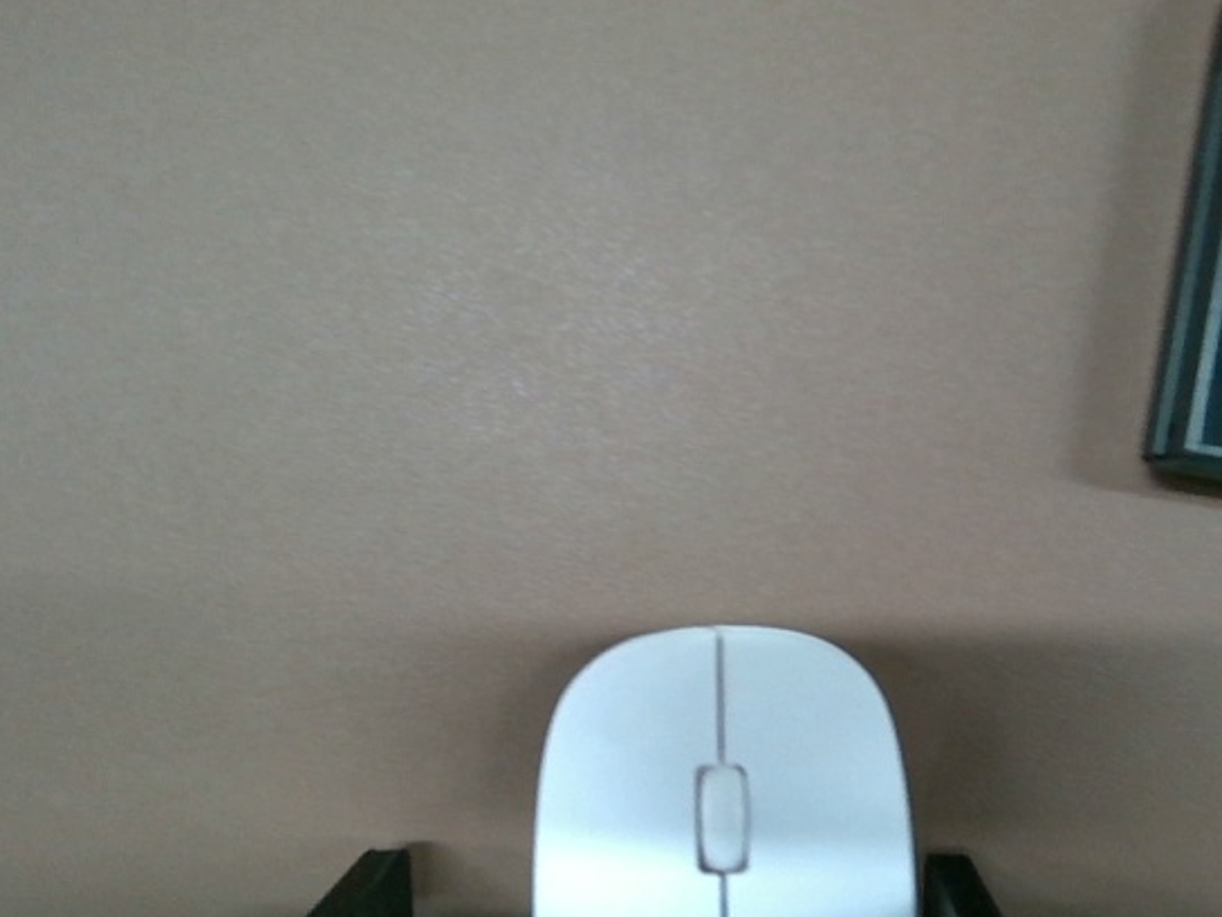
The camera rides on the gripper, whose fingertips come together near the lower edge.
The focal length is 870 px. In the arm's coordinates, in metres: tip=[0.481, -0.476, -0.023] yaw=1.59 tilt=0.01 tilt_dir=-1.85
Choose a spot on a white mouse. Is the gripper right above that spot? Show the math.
White mouse: at (723, 862)
Going straight down, the gripper lands at: (669, 874)
Offset right in the picture ≈ 0.011 m
Offset up in the picture ≈ 0.020 m
Picture right, in the arm's axes = (cos(yaw), sin(yaw)) = (cos(1.59), sin(1.59)) = (-0.019, 1.000)
Picture up, in the arm's axes = (-sin(yaw), cos(yaw)) = (-1.000, -0.019)
Move = offset right × picture right + offset up × picture up = 0.011 × (-0.019, 1.000) + 0.020 × (-1.000, -0.019) = (-0.020, 0.011) m
Target = tip + move = (0.481, -0.476) + (-0.020, 0.011) = (0.461, -0.465) m
Length of the move = √((-0.020)² + 0.011²) = 0.023 m
Lined up (within 0.02 m)? 0.023 ≥ 0.02, so no
